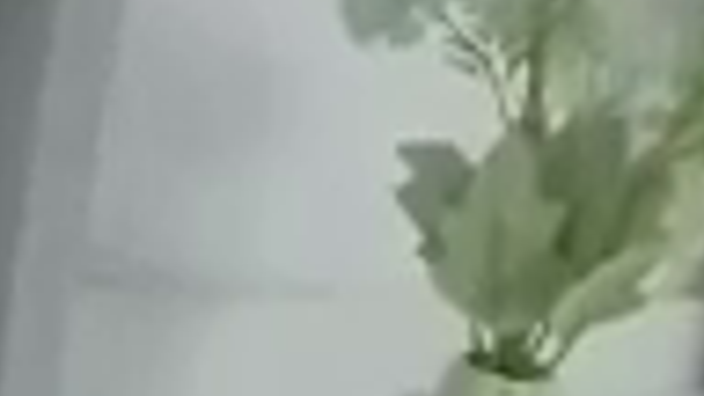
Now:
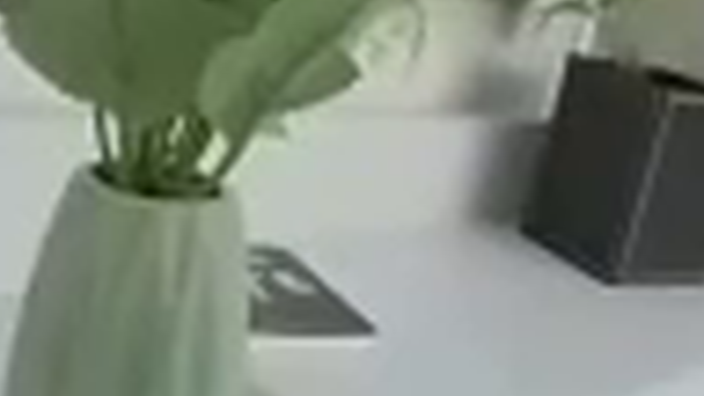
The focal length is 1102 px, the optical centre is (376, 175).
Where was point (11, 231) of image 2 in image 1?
[335, 387]
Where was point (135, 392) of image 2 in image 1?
out of view
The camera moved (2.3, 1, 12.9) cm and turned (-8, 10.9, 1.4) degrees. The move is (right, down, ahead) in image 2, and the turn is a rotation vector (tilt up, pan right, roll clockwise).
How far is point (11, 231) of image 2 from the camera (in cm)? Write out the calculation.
In image 1: (335, 387)
Lens distortion: too large to triangulate
Depth by eye ≈ 45.9 cm
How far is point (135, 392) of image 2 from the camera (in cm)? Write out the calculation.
In image 1: out of view, so can't triangulate
Depth by eye ≈ 22.6 cm
